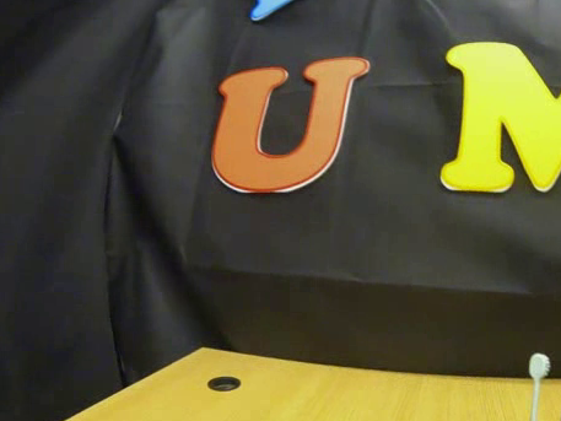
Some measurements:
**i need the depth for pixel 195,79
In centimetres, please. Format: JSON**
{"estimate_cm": 78.6}

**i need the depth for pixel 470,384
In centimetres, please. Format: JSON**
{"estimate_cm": 46.3}

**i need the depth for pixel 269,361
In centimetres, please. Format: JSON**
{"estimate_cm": 62.0}

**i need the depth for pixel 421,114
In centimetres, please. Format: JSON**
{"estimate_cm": 58.8}

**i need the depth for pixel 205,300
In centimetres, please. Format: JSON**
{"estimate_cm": 69.9}

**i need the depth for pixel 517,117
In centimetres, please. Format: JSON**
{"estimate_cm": 50.3}

